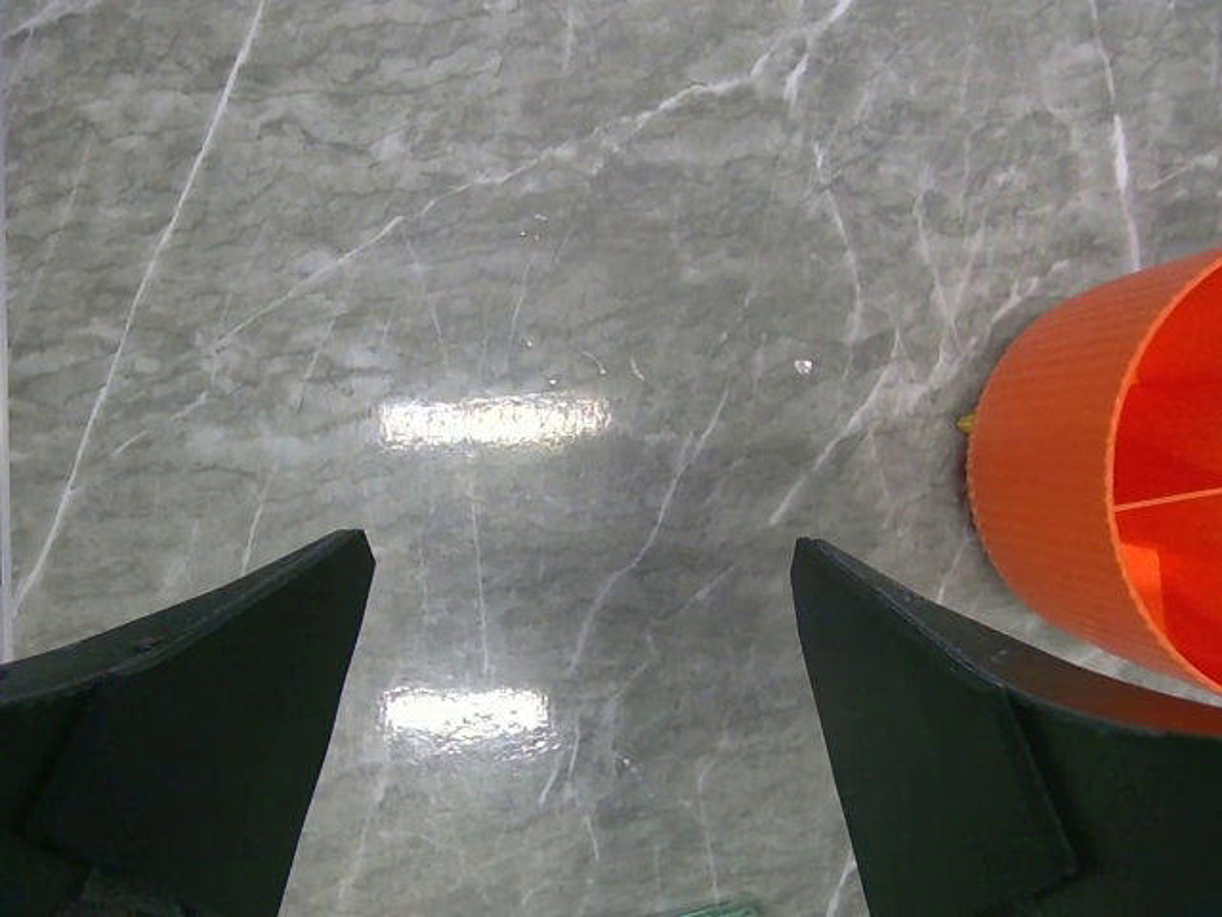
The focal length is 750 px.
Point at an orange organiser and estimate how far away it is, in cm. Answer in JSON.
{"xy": [1096, 434], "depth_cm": 21.8}
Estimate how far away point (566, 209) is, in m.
0.306
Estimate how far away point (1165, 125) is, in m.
0.316
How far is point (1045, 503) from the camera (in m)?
0.241
